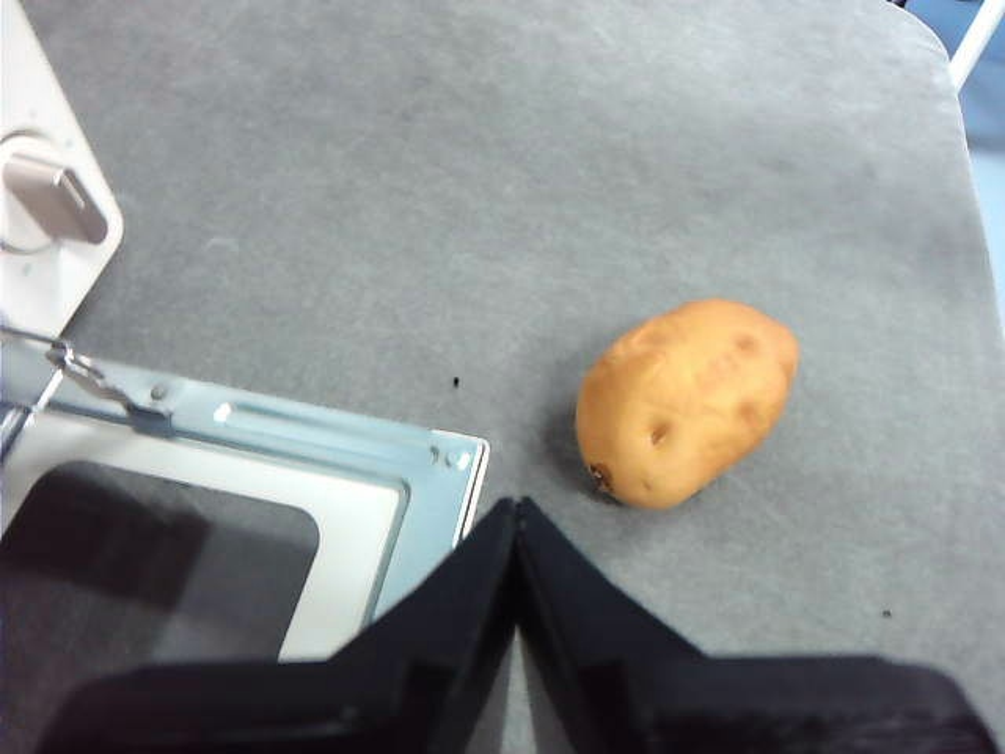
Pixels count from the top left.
The actual length of the potato is close to 0.09m.
The potato has a width of 0.06m.
The potato is at a depth of 0.24m.
